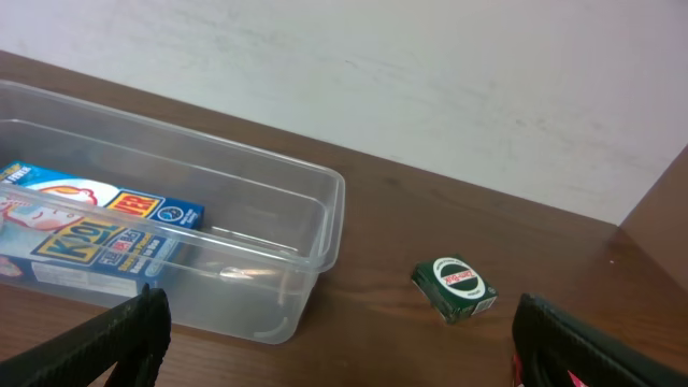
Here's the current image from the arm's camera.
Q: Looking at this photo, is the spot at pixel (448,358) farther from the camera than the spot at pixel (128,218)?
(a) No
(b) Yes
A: b
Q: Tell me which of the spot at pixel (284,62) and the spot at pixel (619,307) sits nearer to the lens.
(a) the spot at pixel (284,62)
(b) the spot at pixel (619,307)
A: b
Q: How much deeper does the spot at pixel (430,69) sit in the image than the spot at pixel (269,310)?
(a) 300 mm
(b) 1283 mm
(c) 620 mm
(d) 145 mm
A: a
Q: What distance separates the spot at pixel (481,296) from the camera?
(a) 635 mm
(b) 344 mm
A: b
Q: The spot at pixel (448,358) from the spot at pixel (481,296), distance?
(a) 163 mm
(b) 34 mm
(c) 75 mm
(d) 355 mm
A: c
